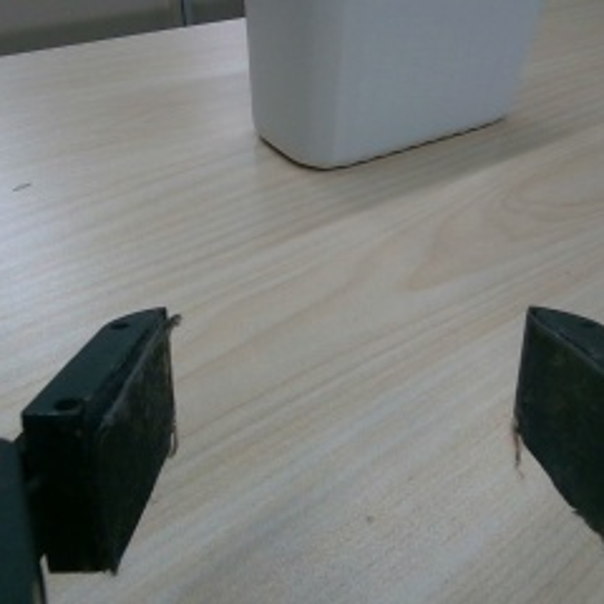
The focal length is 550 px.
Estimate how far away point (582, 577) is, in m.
0.120
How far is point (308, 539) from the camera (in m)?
0.125
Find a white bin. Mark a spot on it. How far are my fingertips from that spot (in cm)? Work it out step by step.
Where the fingertips would meet: pixel (348, 338), depth ≈ 11.4 cm
White bin: pixel (386, 74), depth ≈ 23.8 cm
Ahead = object depth - fingertip depth = 23.8 - 11.4 = 12.4 cm
Right of the fingertips ≈ 2.7 cm
Down from the fingertips ≈ -10.7 cm
Total distance = √(ahead² + right² + down²) = √(12.4² + 2.7² + (-10.7)²) = 16.6 cm
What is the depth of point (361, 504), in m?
0.132
